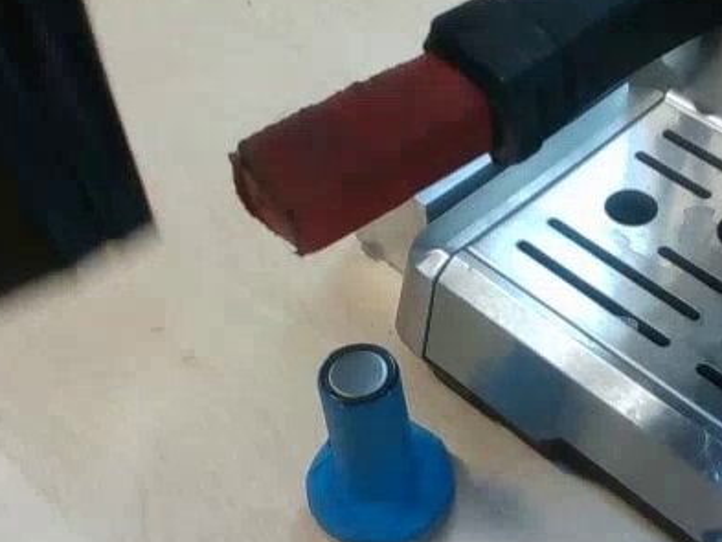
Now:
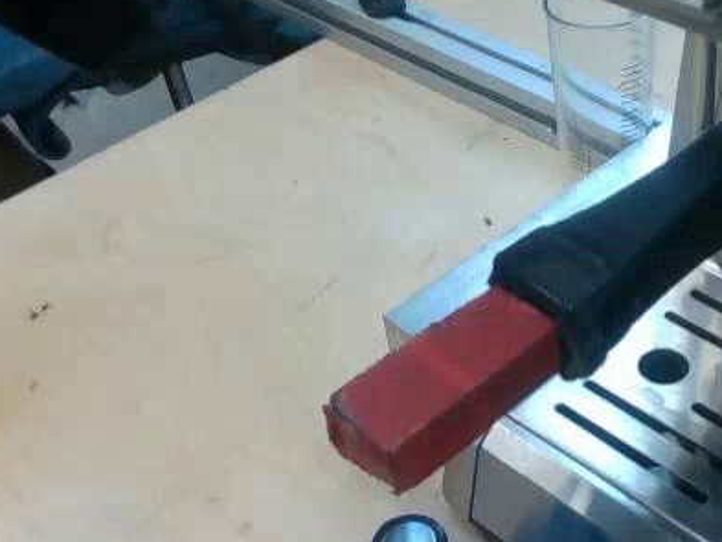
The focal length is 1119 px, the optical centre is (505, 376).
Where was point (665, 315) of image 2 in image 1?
[637, 154]
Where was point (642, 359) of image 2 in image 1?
[609, 198]
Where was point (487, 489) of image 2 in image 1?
[443, 325]
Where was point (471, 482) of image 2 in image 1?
[426, 317]
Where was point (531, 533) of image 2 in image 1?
[487, 373]
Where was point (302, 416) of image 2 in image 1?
[253, 247]
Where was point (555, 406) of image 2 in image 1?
[517, 243]
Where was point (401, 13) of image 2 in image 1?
out of view
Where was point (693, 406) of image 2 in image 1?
[660, 250]
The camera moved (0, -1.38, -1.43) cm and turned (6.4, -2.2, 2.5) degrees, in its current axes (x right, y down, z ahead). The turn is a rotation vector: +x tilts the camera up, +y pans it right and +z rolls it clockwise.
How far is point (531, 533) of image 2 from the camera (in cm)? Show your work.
In image 1: (487, 373)
Lens distortion: small
With the camera's turn undone = (487, 373) rotated by (-6.4, 2.2, -2.5) degrees = (533, 498)
Parallax in y = 498 - 533 = -35 px
Pixels from centre = 498 - 376 = 122 px
Depth = (focal length × move down - pixels from centre × move ahead) / parallax = (1119 × (-1.38) - 122 × (-1.43)) / (-35) = (-1544.22 - (-174.46)) / (-35) = -1369.76 / (-35) = 39.1 cm
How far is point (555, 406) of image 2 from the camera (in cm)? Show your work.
In image 1: (517, 243)
Lens distortion: small
With the camera's turn undone = (517, 243) rotated by (-6.4, 2.2, -2.5) degrees = (557, 367)
Parallax in y = 367 - 406 = -39 px
Pixels from centre = 367 - 376 = -9 px
Depth = (focal length × move down - pixels from centre × move ahead) / parallax = (1119 × (-1.38) - (-9) × (-1.43)) / (-39) = (-1544.22 - 12.87) / (-39) = -1557.09 / (-39) = 39.9 cm
